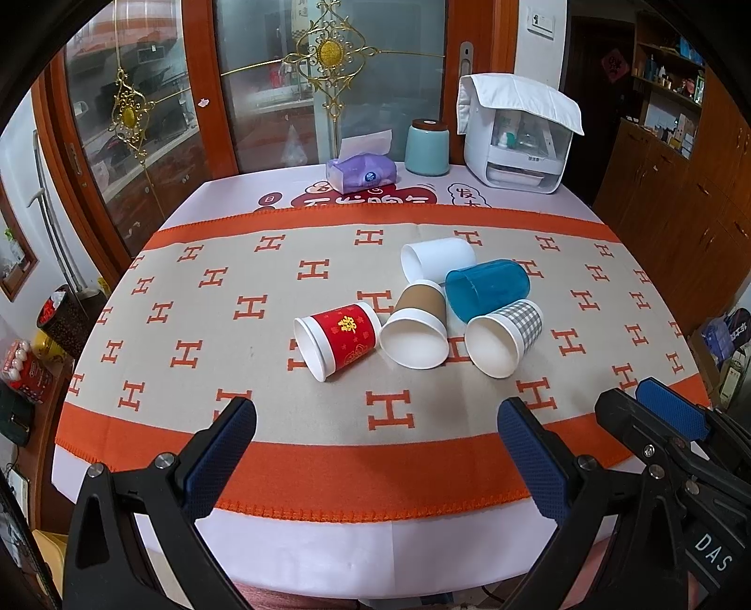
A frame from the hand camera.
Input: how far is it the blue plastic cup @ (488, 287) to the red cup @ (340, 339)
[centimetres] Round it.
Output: 18 centimetres
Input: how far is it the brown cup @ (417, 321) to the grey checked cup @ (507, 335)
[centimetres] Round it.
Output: 10 centimetres
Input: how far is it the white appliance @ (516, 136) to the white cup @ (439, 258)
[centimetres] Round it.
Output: 46 centimetres
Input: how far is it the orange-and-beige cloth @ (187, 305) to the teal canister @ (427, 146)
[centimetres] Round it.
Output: 60 centimetres
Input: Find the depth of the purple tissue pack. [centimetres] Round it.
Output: 56 centimetres
